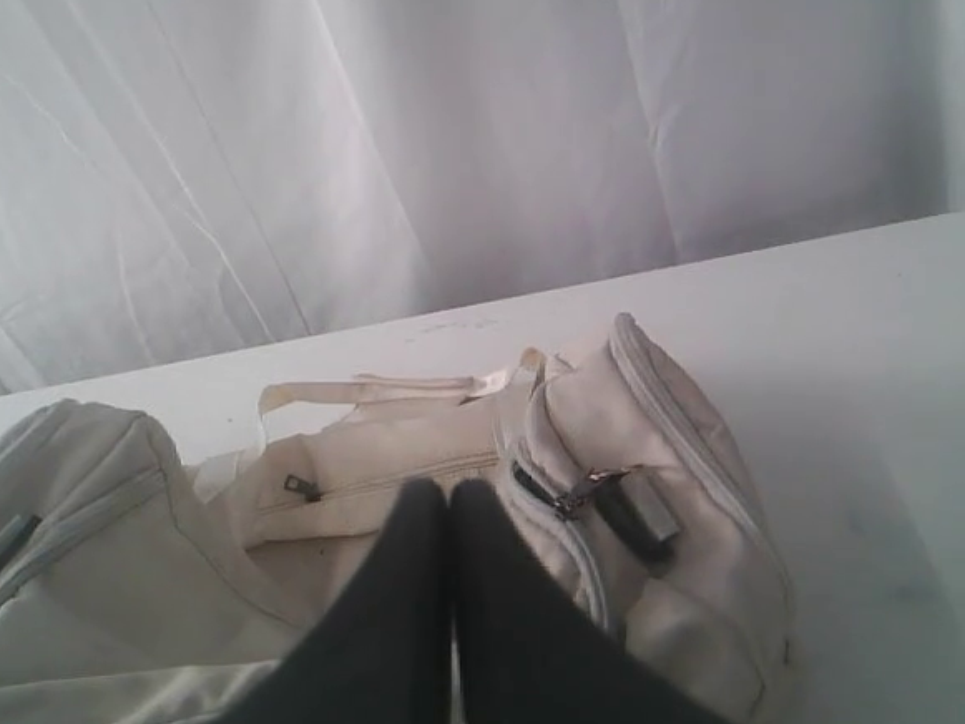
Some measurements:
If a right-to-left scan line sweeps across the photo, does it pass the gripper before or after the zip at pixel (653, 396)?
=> after
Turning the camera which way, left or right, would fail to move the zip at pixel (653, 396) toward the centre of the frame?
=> left
